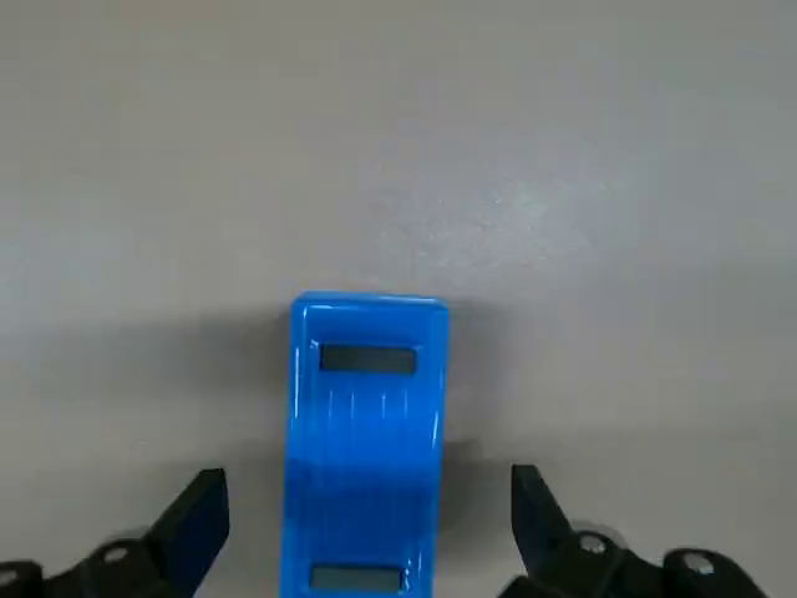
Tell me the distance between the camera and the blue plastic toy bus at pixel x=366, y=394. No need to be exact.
Roughly 0.15 m.

